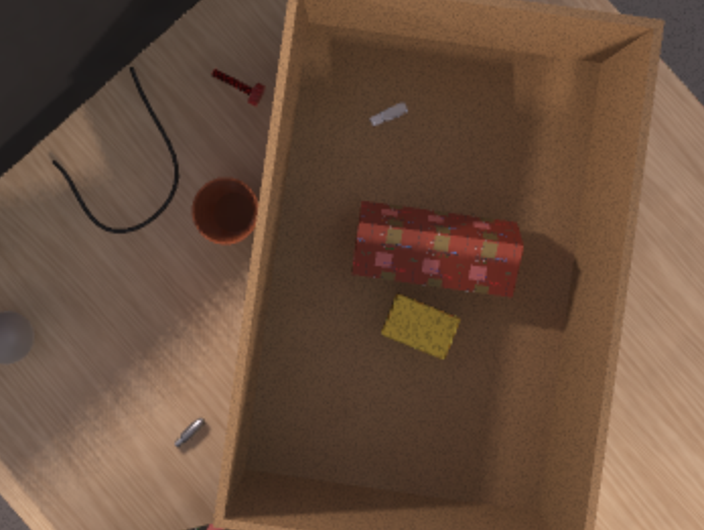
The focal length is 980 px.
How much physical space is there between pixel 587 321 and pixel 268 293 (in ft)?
1.283

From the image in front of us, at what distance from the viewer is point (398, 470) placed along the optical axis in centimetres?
127.0

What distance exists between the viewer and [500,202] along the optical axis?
1.259m

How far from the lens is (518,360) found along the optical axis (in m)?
1.266

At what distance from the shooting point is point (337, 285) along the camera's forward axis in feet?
4.140

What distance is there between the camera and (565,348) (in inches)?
49.11

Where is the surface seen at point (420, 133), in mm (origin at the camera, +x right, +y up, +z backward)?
(89, 170, -1255)

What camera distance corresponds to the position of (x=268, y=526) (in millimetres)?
1053

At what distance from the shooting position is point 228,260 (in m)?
1.263

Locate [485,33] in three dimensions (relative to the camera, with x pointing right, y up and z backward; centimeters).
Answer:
(16.2, 27.9, -117.2)

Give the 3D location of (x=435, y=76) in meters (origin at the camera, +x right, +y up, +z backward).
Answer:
(0.107, 0.243, -1.253)

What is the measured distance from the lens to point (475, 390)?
4.157ft

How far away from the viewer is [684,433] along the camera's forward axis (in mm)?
1273
